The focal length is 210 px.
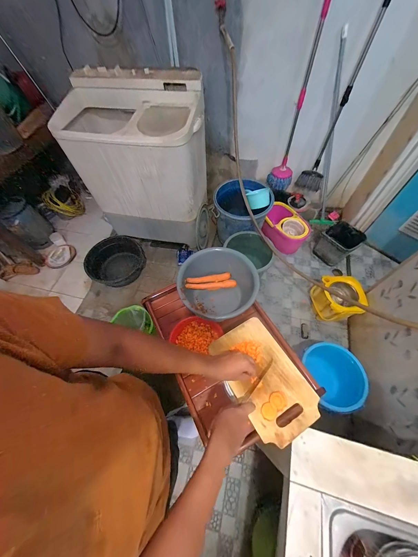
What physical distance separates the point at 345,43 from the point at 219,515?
248.2cm

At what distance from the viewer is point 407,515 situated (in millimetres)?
516

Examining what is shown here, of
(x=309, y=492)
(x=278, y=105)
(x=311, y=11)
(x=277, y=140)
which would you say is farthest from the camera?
(x=277, y=140)

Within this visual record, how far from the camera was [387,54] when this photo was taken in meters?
1.109

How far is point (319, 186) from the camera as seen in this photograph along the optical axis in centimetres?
169.1

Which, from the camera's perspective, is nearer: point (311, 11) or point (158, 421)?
point (158, 421)

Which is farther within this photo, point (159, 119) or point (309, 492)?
point (159, 119)

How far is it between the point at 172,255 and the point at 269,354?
126.2cm

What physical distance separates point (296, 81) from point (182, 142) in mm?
1202

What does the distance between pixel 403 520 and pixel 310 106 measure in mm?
1952

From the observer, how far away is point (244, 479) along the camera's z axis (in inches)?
42.27

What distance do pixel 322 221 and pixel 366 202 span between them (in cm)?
33.0

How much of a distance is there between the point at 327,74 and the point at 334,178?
68.8cm

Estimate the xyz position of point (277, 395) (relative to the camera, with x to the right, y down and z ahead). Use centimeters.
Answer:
(17.7, 30.4, 54.5)

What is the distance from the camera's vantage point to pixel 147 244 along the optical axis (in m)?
1.695

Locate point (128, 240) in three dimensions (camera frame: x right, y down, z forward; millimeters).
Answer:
(-644, -301, 1673)

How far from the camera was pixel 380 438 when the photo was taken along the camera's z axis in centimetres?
91.6

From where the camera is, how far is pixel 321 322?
4.722ft

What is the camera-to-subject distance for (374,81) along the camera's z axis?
1.210 metres

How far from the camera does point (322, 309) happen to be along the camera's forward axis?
143.2cm

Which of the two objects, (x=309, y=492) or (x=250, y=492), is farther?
(x=250, y=492)

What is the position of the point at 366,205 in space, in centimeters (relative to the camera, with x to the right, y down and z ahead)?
(118.6, -54.8, 158.6)

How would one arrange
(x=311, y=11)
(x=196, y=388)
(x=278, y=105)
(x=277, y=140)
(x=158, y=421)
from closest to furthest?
(x=158, y=421), (x=196, y=388), (x=311, y=11), (x=278, y=105), (x=277, y=140)
